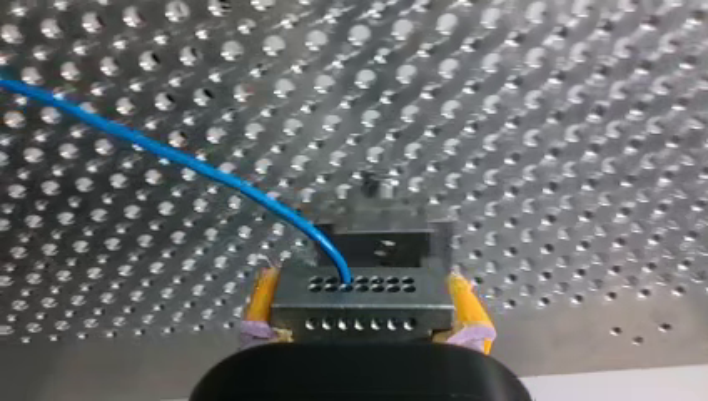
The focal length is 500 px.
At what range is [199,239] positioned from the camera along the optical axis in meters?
0.293

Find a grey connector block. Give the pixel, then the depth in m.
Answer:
(359, 294), 0.116 m

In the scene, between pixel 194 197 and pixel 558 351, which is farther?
pixel 558 351

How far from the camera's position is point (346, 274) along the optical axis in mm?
120

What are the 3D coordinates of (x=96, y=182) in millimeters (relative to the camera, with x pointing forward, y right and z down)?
(276, -142, -17)

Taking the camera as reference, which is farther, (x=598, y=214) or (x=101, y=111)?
(x=598, y=214)

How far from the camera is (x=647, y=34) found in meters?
0.228

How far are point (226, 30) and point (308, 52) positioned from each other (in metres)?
0.038

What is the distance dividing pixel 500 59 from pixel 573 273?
13.9cm

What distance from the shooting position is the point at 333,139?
0.258 meters

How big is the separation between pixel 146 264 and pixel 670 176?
0.299m

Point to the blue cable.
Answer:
[197, 166]

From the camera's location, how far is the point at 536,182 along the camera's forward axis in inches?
10.56

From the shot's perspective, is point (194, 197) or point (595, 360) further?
point (595, 360)

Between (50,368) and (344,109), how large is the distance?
0.285 meters

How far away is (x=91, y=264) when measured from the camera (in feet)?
1.001

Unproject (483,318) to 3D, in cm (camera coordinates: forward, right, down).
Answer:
(12.0, 3.0, 2.5)

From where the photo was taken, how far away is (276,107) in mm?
250

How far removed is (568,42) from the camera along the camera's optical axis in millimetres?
230
